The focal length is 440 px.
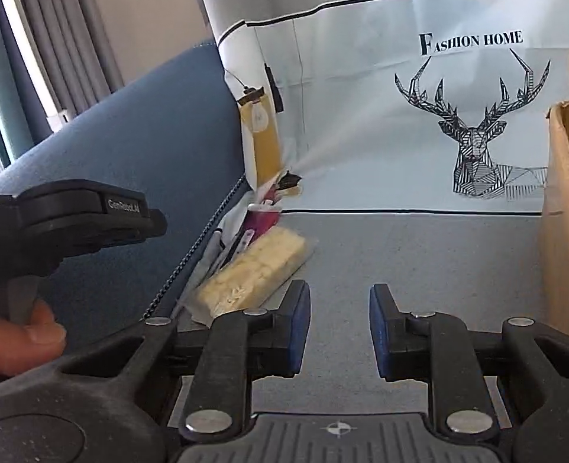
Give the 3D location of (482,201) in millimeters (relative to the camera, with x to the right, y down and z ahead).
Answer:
(199, -28, 414)

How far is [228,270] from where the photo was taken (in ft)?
1.273

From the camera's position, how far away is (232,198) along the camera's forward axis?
0.504m

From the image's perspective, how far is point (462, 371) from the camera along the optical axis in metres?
0.071

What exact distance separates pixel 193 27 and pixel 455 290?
72.4 centimetres

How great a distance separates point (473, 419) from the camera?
0.057 meters

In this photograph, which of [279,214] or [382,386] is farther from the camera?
[279,214]

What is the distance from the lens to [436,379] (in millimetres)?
70

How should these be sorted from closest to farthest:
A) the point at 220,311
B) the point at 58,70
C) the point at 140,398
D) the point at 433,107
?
the point at 140,398 < the point at 220,311 < the point at 433,107 < the point at 58,70

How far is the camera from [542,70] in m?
0.428

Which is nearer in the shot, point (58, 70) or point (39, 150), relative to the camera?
point (39, 150)

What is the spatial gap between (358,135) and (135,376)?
494mm

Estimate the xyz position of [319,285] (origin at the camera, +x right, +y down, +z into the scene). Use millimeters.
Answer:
(30, 48, 389)

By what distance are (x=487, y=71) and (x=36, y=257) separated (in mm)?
481

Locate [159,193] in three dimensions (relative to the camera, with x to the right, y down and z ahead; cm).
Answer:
(-11.5, -3.3, 39.3)

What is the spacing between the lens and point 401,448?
54 mm

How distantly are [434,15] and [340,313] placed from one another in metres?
0.372

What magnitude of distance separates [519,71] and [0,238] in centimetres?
51.3

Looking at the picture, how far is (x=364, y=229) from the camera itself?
43.4 centimetres

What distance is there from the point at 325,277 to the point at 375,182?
0.508ft

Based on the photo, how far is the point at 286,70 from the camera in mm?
562

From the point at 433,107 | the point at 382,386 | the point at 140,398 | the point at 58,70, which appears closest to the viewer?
the point at 140,398

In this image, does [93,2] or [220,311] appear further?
[93,2]
